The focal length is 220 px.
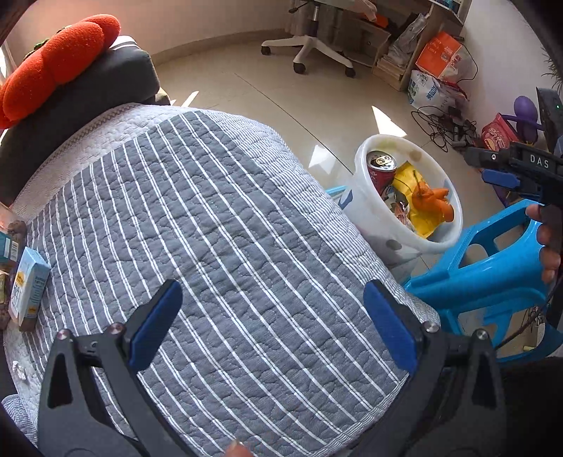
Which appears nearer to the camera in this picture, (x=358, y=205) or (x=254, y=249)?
(x=254, y=249)

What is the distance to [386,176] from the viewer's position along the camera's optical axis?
0.847 ft

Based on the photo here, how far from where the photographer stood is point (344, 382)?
6.51 inches

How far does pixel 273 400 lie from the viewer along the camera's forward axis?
155 millimetres

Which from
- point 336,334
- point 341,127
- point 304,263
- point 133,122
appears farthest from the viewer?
point 341,127

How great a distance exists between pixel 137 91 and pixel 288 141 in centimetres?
48.8

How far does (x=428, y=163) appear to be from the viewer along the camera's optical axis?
0.278 meters

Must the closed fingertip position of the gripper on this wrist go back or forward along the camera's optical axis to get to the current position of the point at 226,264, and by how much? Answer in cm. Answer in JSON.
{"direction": "forward", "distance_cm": 8.5}

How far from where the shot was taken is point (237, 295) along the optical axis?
8.08 inches

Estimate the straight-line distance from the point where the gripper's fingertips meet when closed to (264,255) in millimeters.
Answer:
91

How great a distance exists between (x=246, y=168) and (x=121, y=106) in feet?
1.087

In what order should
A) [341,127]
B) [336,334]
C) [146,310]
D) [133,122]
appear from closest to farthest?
[146,310] → [336,334] → [133,122] → [341,127]

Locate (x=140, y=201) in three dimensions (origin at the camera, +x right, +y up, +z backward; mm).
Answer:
(-166, 25, -238)

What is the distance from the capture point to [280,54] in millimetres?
1050

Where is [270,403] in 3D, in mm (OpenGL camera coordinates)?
(-2, -176, -153)

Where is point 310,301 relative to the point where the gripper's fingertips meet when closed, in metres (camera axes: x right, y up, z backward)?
(0.039, -0.045, -0.073)

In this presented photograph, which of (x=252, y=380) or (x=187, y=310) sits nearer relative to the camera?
(x=252, y=380)

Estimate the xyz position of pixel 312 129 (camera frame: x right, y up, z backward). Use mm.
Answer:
(148, 328, -721)

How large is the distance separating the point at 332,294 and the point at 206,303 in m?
0.128

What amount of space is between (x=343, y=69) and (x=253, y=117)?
0.796 meters

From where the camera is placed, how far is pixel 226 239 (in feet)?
0.740

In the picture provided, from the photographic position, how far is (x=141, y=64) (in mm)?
294

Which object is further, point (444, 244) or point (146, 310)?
point (444, 244)

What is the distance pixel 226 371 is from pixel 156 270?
0.126 metres

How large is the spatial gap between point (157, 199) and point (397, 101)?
1270 mm

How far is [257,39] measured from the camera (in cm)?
116.7

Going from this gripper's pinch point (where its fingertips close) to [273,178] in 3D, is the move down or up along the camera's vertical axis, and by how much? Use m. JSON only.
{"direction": "up", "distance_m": 0.087}
